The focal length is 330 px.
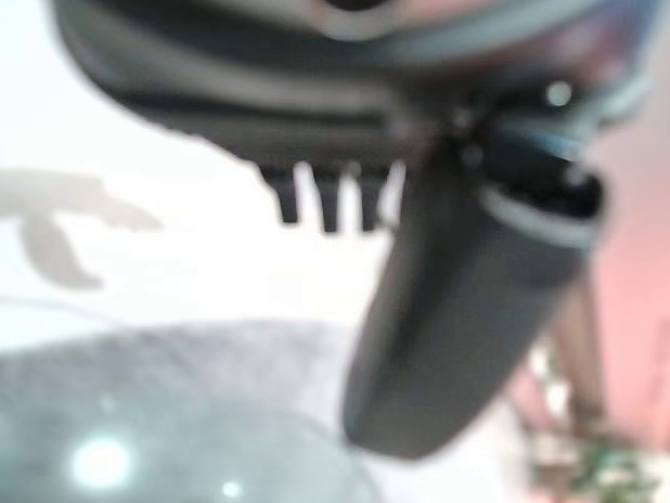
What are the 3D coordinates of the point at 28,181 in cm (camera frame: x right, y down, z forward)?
(-28.0, -6.4, 31.6)

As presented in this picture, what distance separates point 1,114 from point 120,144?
96 mm

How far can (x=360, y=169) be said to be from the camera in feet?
0.433

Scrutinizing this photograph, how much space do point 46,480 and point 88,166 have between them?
0.925 feet

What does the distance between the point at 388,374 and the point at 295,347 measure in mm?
485

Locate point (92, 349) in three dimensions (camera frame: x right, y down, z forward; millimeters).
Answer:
(-240, 98, 336)

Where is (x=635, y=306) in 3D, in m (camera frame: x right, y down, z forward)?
(0.969, 0.176, 0.999)

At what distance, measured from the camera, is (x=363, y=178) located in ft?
0.468

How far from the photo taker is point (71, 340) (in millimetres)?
324

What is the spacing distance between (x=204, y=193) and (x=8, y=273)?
211 mm

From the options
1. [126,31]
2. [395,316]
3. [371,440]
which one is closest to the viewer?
[126,31]

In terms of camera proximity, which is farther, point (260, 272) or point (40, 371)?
point (260, 272)

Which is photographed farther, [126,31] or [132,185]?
[132,185]

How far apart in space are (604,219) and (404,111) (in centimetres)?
3.1

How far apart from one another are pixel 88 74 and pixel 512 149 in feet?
0.202

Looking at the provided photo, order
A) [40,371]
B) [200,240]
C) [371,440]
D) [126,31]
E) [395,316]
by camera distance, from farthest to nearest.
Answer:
[200,240] → [40,371] → [371,440] → [395,316] → [126,31]

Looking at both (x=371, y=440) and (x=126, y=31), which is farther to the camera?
(x=371, y=440)

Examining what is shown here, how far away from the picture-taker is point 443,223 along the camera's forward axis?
0.050 meters

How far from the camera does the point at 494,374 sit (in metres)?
0.059

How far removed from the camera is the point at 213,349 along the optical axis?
1.400ft

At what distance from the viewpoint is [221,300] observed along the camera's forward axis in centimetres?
44.6

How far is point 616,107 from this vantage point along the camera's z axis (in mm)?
44

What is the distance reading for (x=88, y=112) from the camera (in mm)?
361
